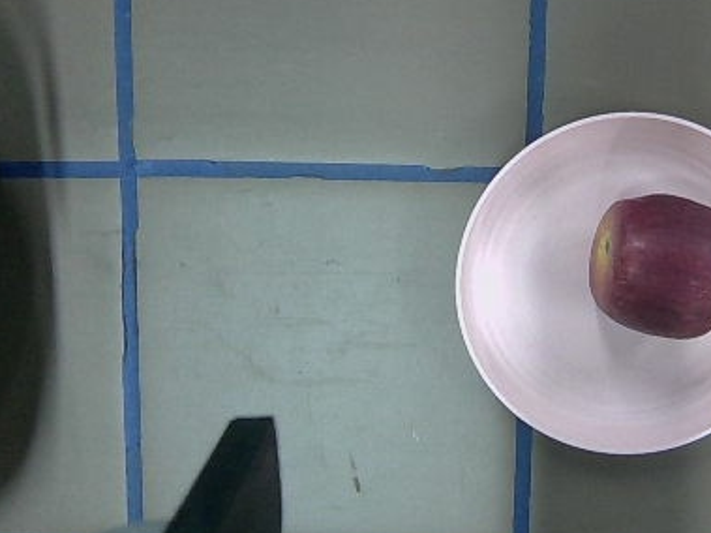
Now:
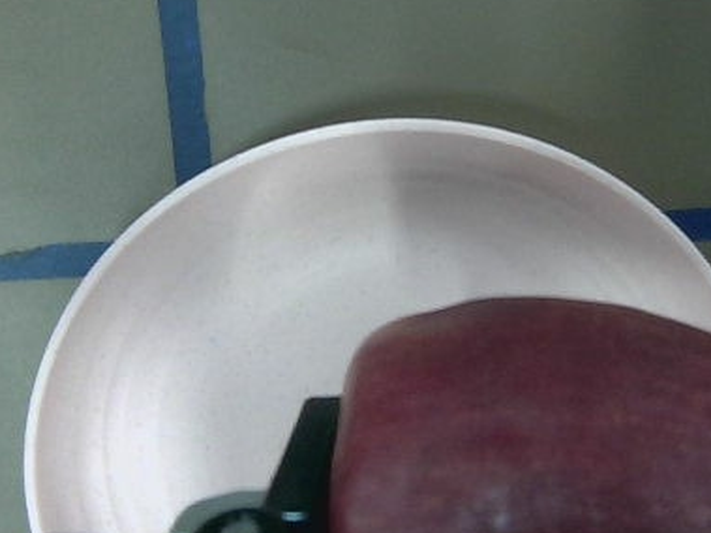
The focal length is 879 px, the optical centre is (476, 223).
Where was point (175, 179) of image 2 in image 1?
[527, 136]
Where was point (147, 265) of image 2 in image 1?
[521, 172]
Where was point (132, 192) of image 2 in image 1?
[507, 144]
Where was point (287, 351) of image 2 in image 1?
[572, 224]
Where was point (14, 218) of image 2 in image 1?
[453, 152]
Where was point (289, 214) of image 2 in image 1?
[583, 156]
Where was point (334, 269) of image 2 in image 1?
[598, 185]
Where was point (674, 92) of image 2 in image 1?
out of view
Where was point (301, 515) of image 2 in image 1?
on the gripper
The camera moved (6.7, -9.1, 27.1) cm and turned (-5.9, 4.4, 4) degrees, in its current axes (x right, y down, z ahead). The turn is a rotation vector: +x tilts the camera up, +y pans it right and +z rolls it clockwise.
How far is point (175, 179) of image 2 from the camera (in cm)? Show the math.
In image 1: (527, 136)
Lens distortion: small
Without the rotation = (527, 136) rotated by (5.9, -4.4, -4) degrees = (450, 42)
Parallax in x = 450 - 175 = 275 px
Pixels from centre = 450 - 476 = -26 px
Depth = (focal length * move right - pixels from centre * move ahead) / parallax = (879 * 6.7 - (-26) * 27.1) / 275 = (5889.3 - (-704.6)) / 275 = 6593.9 / 275 = 24.0 cm
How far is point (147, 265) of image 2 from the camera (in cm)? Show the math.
In image 1: (521, 172)
Lens distortion: small
Without the rotation = (521, 172) rotated by (5.9, -4.4, -4) degrees = (447, 80)
Parallax in x = 447 - 147 = 300 px
Pixels from centre = 447 - 476 = -29 px
Depth = (focal length * move right - pixels from centre * move ahead) / parallax = (879 * 6.7 - (-29) * 27.1) / 300 = (5889.3 - (-785.9)) / 300 = 6675.2 / 300 = 22.3 cm
